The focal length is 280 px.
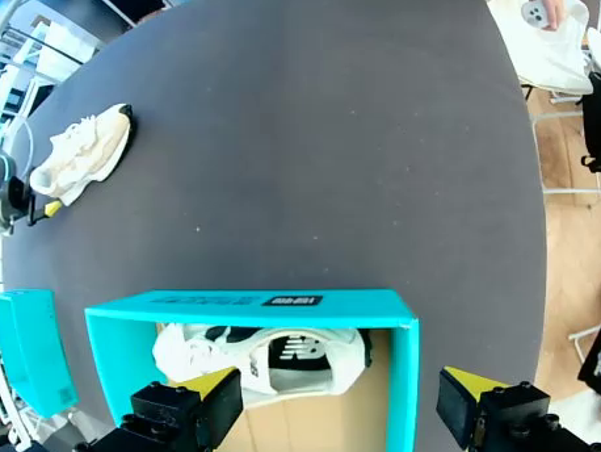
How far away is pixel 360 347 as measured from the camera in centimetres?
23.9

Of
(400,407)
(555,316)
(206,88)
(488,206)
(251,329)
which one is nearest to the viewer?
(400,407)

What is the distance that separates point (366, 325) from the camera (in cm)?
19.0

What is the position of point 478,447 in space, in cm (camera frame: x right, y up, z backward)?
(5.4, -6.8, -5.2)

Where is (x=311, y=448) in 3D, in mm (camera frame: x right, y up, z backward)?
(4, -326, -315)

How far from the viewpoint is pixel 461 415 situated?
6.7 cm

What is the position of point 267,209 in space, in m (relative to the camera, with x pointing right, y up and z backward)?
(-0.044, 0.022, -0.360)

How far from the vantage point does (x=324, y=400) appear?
31.9cm

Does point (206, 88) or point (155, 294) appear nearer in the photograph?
point (155, 294)

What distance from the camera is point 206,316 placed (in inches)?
8.82

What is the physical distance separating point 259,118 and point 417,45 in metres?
0.266

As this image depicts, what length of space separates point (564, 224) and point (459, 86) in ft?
3.815

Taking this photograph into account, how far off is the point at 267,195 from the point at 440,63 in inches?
12.62

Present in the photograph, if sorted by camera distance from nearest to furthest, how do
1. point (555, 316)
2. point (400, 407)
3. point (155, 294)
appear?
point (400, 407), point (155, 294), point (555, 316)

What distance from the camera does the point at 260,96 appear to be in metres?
0.378

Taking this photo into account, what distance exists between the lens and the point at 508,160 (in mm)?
297

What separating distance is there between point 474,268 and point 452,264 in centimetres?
3.2

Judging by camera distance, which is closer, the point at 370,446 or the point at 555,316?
the point at 370,446

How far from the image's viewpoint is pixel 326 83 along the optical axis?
1.177 ft

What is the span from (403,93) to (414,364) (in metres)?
0.334

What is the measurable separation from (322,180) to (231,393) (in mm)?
287

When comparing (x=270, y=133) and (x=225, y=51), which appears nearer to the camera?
(x=270, y=133)

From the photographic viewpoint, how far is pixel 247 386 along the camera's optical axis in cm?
24.2
